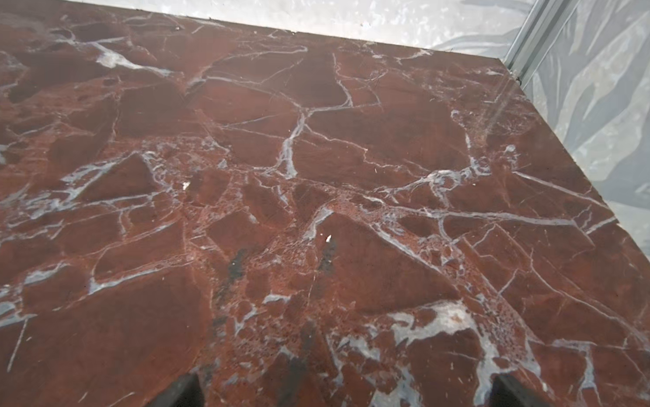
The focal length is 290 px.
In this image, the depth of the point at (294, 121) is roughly 26.2 cm.
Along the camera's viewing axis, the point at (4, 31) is 29.3 cm out.
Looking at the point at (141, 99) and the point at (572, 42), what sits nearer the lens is the point at (141, 99).
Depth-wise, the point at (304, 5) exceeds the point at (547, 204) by 14.9 cm.
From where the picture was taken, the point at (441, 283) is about 18.1 cm away.
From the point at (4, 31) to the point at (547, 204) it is 50.0 cm.
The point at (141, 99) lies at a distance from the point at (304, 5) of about 23.5 cm.
